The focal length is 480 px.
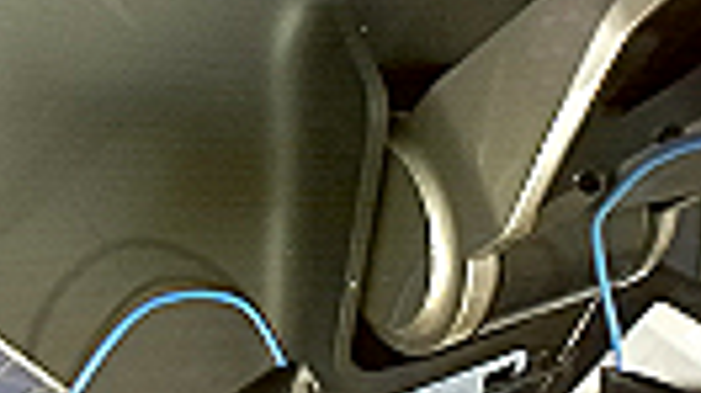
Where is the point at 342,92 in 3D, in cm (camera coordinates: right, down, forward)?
(-0.4, -4.8, 22.0)

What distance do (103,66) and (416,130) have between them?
0.444 ft

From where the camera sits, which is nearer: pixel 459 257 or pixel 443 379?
pixel 459 257

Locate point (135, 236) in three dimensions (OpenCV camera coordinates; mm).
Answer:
(-99, 18, 219)

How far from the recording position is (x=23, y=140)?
18.6 cm

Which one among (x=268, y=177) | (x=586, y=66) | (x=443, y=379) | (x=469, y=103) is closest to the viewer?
(x=586, y=66)

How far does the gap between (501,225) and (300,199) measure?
4.11 inches

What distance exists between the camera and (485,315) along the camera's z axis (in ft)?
0.74

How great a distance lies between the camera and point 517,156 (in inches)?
7.14

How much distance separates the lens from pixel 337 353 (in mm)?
269

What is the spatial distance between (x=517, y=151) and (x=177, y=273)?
0.17m

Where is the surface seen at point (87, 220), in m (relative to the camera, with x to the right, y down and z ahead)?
(-0.114, 0.010, 0.207)

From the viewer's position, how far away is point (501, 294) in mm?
228

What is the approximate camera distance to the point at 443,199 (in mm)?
209

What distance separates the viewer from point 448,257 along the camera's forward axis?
8.16 inches

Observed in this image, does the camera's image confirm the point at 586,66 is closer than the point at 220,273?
Yes

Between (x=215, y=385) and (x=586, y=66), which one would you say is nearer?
(x=586, y=66)

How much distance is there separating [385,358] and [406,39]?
0.20 m

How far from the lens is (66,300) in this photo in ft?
0.69

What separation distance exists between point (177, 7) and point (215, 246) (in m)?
0.11

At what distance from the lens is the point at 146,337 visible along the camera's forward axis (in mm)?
235

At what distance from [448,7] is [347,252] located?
17.8 cm

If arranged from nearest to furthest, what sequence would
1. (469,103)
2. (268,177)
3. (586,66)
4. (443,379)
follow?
(586,66) → (469,103) → (268,177) → (443,379)
